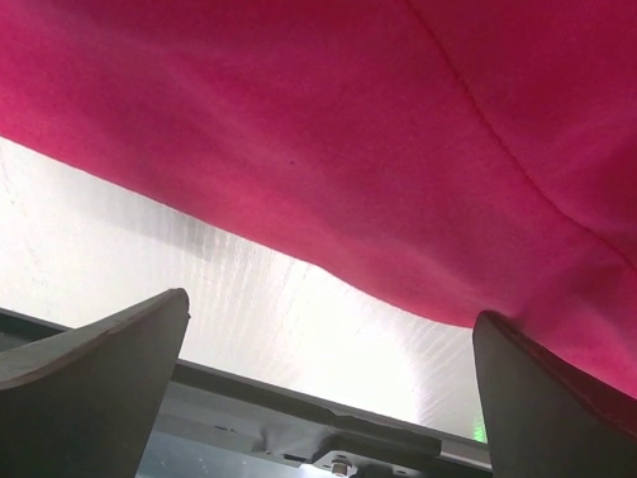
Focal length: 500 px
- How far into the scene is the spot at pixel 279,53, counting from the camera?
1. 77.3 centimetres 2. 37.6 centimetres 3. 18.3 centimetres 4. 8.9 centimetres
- 4
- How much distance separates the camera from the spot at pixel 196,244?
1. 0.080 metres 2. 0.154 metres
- 2
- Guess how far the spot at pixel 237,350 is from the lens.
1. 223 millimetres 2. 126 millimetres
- 1
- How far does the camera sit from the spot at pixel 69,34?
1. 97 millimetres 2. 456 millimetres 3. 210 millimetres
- 1
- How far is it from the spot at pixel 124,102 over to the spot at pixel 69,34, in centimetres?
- 1.7 centimetres
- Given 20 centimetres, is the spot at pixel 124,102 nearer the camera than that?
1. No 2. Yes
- 2
